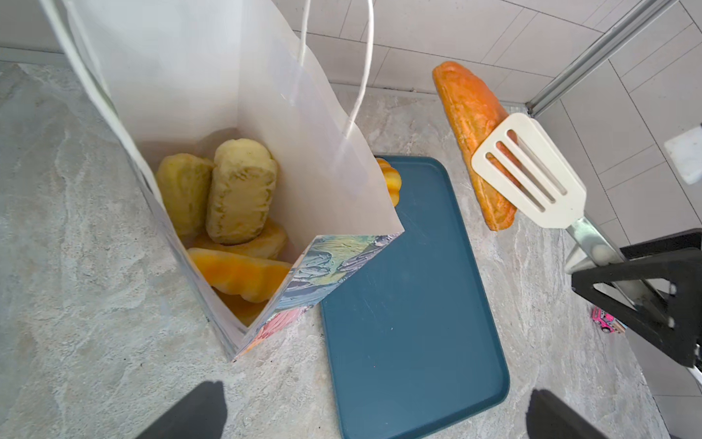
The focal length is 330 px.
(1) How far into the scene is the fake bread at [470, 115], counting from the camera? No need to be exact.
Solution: 0.26 meters.
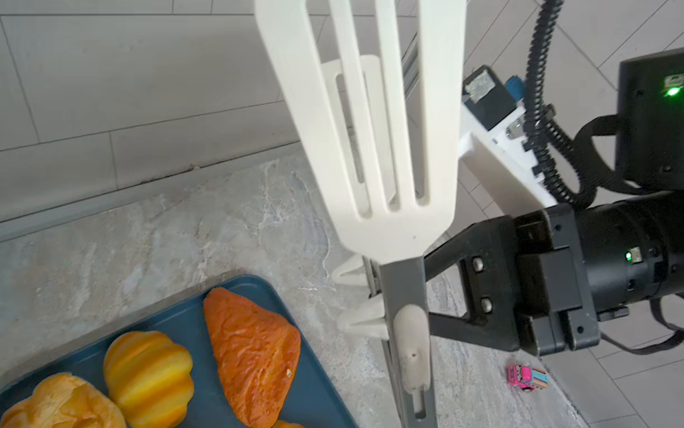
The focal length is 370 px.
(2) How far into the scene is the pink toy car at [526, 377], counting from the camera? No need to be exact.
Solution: 0.52 meters.
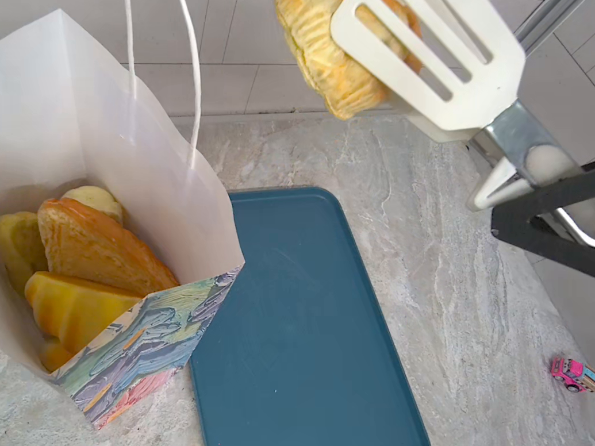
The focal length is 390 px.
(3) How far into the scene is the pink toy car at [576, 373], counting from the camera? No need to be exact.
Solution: 0.61 meters.
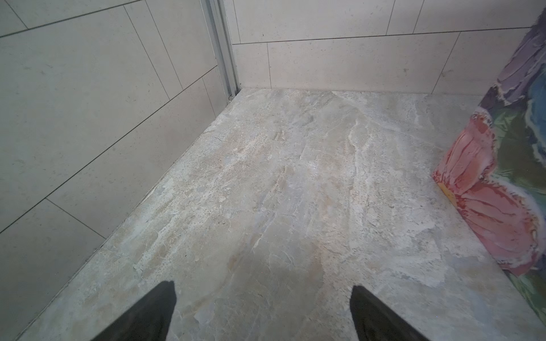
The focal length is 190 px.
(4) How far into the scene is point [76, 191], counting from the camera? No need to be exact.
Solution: 0.24 meters.
